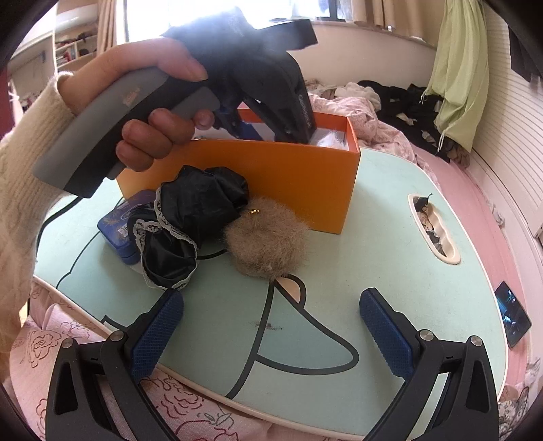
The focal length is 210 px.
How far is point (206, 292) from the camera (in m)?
0.120
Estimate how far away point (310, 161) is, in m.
0.121
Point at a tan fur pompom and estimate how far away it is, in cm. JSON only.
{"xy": [266, 239], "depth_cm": 11.5}
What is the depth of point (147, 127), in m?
0.087
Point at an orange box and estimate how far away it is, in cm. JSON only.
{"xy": [312, 179], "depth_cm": 12.9}
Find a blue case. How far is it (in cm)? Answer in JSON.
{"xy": [112, 225], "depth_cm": 13.6}
